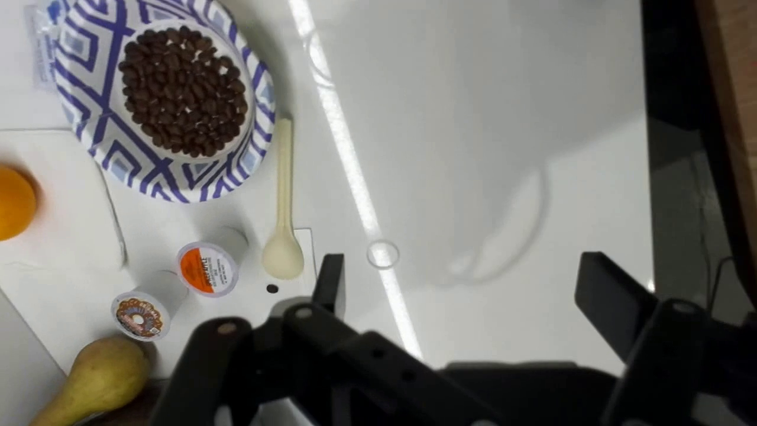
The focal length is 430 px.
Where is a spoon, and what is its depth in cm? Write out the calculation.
Location: (284, 205)
Opposite edges: (282, 118), (282, 279)
Apparent size = 279 - 118 = 161 px
True size: about 14.0 cm
Depth = focal length * true size / apparent size = 430 * 14.0 / 161 = 37.4 cm
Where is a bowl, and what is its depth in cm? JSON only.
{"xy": [109, 132], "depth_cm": 32.8}
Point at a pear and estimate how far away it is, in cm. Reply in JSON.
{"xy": [109, 373], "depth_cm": 39.4}
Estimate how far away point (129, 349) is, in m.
0.418
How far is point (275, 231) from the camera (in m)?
0.373
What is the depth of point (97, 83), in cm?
31.5
